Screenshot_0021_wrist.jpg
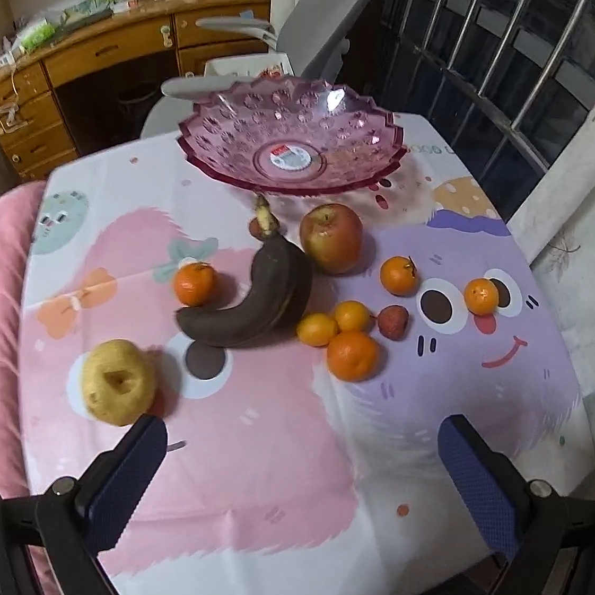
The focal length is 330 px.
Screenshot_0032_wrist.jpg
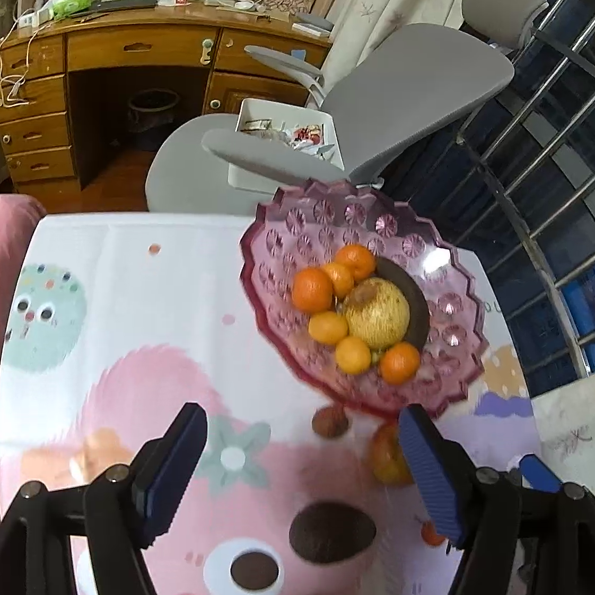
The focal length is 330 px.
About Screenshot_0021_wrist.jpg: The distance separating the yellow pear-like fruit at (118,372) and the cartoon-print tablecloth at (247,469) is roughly 5.3 inches.
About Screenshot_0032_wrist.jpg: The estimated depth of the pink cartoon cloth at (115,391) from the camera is 9.6 inches.
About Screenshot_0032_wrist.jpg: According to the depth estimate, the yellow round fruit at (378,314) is 11.2 inches from the camera.
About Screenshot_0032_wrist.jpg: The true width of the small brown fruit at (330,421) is 1.3 inches.
